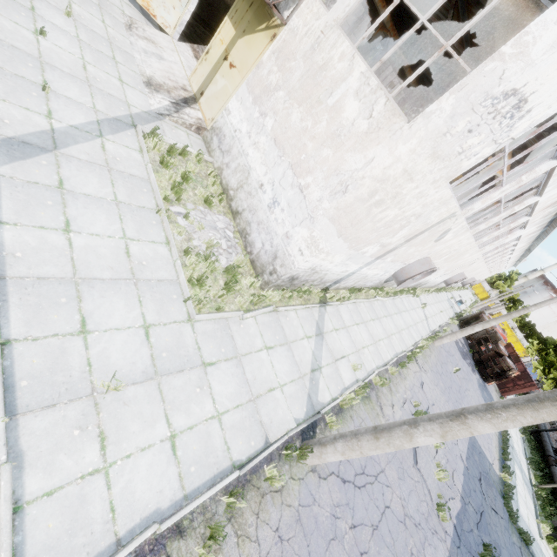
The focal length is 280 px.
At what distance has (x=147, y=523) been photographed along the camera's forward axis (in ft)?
12.9

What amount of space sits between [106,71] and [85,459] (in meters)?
10.0

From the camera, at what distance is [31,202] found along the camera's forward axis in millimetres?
4941

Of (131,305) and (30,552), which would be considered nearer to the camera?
(30,552)

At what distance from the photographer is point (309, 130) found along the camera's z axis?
753cm

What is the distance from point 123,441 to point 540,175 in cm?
1330

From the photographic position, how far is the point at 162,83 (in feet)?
32.9

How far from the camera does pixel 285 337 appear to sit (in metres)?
8.17

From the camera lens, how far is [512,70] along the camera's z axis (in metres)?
4.94

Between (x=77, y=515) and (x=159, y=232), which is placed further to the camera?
(x=159, y=232)

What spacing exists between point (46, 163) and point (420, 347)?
17698 millimetres

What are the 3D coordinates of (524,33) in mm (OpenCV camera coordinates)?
(4283, -4268, 4852)

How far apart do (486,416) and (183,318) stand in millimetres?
5728

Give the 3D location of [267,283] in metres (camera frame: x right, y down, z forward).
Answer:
(-0.32, 0.14, 8.31)

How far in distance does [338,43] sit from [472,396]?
76.3 feet

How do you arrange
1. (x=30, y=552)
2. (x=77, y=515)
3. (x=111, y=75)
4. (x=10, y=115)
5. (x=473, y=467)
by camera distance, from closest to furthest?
(x=30, y=552) → (x=77, y=515) → (x=10, y=115) → (x=111, y=75) → (x=473, y=467)

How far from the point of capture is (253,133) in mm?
8805

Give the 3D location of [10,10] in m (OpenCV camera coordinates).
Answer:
(-6.52, -6.52, 6.79)

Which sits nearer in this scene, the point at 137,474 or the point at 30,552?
the point at 30,552

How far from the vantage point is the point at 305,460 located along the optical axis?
639 cm

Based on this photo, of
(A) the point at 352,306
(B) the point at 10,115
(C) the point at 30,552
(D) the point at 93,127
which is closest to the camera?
(C) the point at 30,552

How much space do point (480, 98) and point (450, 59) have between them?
18102 millimetres

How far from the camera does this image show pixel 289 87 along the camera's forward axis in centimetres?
798
